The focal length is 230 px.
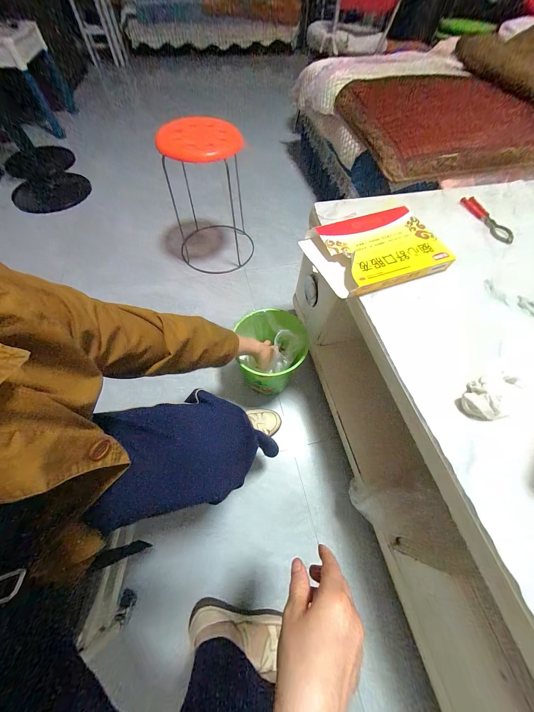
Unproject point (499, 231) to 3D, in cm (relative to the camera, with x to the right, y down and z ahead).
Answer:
(55.4, -29.6, 55.0)

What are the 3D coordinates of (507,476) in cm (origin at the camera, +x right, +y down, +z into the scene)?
(32.9, 16.4, 31.6)

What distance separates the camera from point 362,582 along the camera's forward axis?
1.868ft

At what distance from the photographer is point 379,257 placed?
1.525ft

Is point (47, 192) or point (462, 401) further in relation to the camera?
point (47, 192)

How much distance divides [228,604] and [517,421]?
2.296 feet

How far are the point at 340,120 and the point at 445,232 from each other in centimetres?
83.6

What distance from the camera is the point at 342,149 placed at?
38.27 inches

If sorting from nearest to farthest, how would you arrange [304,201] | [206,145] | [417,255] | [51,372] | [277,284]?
[51,372], [417,255], [206,145], [277,284], [304,201]

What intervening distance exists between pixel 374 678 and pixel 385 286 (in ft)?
2.915

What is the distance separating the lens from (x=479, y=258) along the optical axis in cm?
51.5

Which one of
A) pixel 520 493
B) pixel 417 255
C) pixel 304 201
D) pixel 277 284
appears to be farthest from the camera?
pixel 304 201

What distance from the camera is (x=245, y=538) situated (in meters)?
0.613

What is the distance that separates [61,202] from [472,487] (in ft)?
6.794

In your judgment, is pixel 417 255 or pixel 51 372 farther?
pixel 417 255

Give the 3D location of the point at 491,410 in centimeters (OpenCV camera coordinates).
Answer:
(31.8, 7.7, 32.7)

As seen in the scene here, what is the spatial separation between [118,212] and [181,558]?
6.017ft

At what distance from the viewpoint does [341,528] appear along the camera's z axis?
612mm

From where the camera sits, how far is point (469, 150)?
2.791 ft

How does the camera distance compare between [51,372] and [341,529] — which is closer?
[51,372]

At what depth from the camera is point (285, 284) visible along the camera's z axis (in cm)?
101.3

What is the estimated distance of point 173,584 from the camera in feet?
1.848

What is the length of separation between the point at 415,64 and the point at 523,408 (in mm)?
1643
